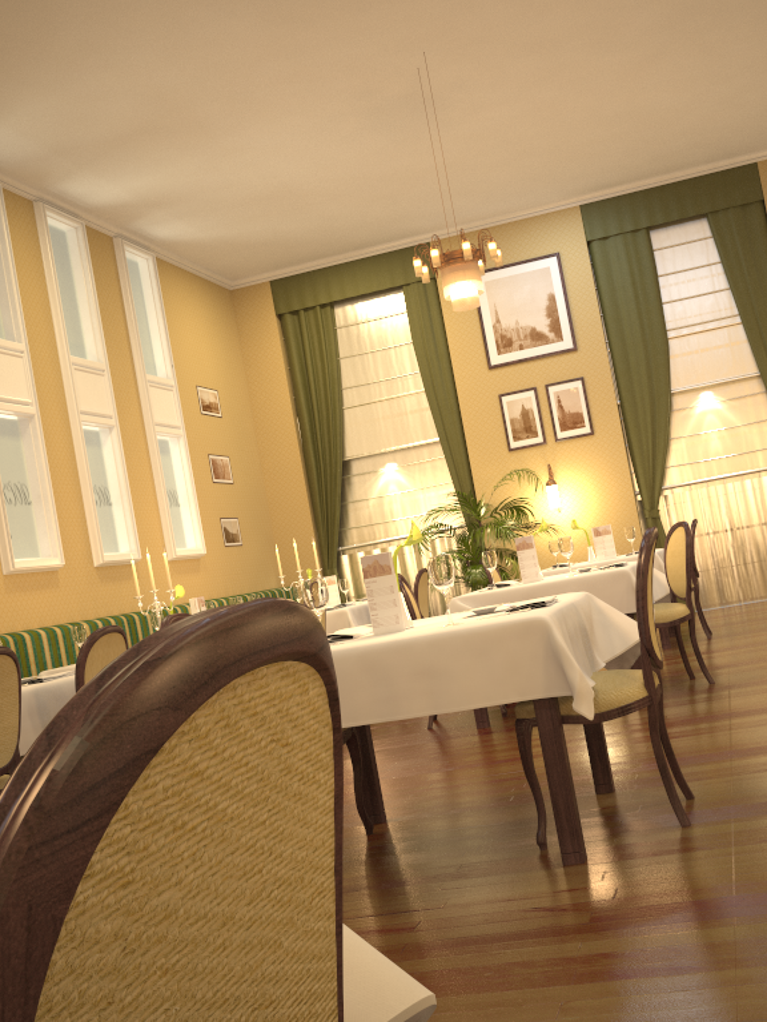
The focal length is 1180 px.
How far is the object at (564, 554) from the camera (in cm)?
677.0
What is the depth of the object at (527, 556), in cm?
702.9
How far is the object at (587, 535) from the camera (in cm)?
975.7
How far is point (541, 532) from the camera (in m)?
7.081
